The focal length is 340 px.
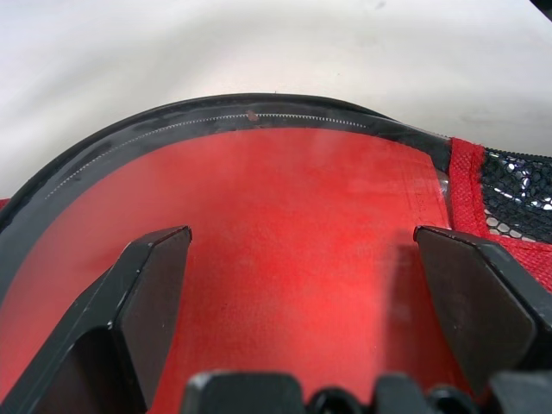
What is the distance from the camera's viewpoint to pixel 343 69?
21.4 cm

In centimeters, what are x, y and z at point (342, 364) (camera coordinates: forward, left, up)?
(8.9, -1.7, -4.0)

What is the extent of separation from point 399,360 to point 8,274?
0.387 ft

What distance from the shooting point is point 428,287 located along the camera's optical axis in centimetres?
9.8

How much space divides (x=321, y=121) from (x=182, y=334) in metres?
0.10

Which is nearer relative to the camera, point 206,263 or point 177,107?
point 206,263

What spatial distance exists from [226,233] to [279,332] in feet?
0.12

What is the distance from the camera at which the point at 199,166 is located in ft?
0.43

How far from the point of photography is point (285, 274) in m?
0.10

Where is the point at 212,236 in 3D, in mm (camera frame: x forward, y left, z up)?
(112, 21, -9)

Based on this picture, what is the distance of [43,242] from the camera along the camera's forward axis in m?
0.11

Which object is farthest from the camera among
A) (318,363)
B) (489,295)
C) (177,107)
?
(177,107)

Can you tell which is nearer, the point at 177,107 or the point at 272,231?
the point at 272,231

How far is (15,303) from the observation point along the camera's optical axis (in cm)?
9.9

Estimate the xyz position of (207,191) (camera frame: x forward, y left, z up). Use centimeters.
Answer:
(12.4, 2.6, 0.7)

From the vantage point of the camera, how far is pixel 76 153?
0.13 m

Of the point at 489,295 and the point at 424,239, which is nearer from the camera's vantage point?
the point at 489,295

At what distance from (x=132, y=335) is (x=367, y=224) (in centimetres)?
7.8

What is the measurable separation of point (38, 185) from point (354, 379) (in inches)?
4.92

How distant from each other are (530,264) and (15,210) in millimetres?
167

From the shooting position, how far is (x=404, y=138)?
0.438ft

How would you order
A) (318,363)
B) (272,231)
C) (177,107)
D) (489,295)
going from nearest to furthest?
(489,295) → (318,363) → (272,231) → (177,107)

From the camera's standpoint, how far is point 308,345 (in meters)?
0.09
